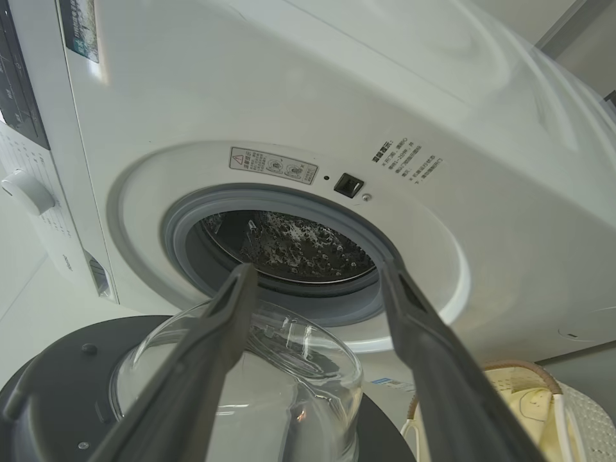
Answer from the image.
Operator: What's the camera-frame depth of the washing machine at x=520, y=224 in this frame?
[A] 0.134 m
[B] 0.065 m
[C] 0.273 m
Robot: [C]
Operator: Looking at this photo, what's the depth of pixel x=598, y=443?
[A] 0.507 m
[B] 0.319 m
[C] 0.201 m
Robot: [B]
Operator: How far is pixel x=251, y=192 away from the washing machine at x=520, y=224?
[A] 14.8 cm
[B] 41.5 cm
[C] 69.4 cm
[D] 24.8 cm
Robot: [D]
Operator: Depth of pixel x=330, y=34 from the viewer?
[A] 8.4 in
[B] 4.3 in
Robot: [A]
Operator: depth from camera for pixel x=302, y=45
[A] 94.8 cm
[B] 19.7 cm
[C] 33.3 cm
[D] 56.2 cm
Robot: [B]
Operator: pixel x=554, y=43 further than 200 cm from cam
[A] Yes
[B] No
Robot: [B]
